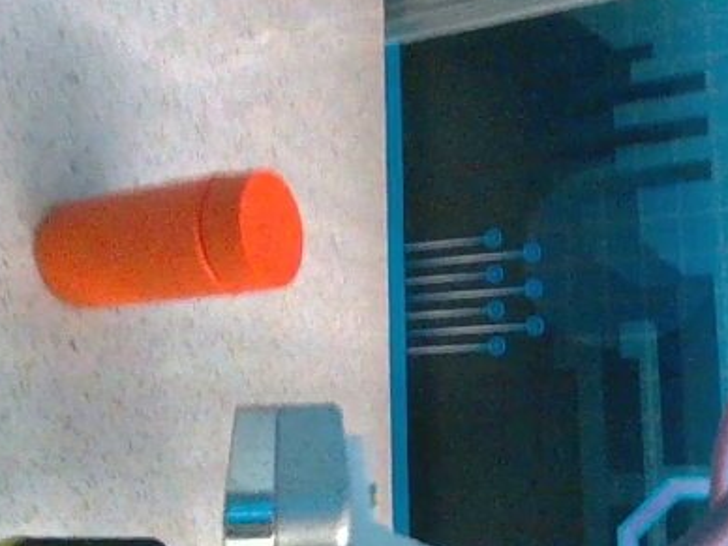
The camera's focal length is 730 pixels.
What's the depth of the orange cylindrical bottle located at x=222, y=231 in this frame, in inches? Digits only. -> 11.3
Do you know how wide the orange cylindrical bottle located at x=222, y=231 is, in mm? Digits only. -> 47
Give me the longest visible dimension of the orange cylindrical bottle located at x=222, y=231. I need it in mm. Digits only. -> 118
